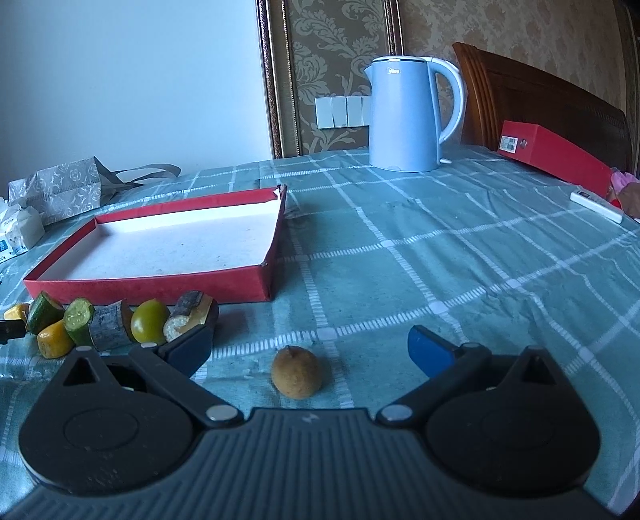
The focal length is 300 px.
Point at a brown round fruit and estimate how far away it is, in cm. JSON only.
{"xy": [297, 372], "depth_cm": 15.1}
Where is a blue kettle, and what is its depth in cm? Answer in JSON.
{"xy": [403, 111], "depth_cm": 50.0}
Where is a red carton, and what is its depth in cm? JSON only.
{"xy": [555, 154], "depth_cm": 46.0}
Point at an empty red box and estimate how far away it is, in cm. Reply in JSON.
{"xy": [160, 287], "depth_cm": 22.3}
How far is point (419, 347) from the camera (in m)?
0.116
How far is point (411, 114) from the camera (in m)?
0.497
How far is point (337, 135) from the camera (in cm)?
79.1
